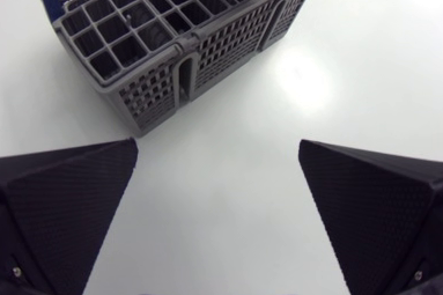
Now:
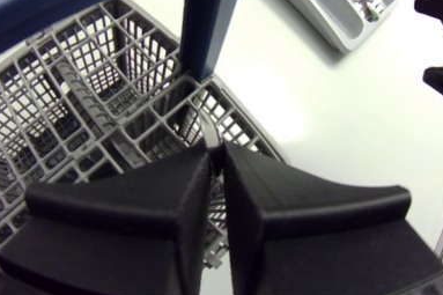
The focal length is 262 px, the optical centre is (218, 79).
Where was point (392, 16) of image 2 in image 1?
out of view
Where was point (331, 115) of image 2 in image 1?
[358, 5]
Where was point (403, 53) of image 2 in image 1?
out of view
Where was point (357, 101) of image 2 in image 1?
[378, 3]
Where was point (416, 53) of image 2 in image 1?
out of view
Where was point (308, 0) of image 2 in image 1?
out of view
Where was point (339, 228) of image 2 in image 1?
on the gripper
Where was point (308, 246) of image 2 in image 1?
on the gripper
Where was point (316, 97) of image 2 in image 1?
out of view
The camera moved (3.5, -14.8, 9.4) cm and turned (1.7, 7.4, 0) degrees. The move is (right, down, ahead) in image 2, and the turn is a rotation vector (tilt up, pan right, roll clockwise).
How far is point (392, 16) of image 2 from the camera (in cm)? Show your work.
In image 1: out of view, so can't triangulate
Depth ≈ 45.5 cm
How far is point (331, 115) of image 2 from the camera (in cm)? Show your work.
In image 1: (358, 5)
Lens distortion: too large to triangulate
Depth ≈ 29.5 cm
